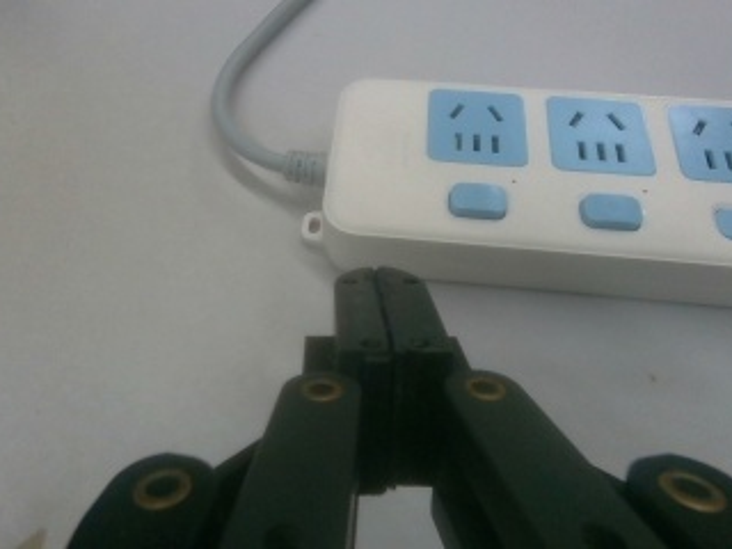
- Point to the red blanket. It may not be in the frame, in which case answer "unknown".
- unknown
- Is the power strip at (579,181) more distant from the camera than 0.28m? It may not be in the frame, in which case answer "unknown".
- No.
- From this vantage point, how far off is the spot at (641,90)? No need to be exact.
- Around 0.23m.
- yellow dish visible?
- No.
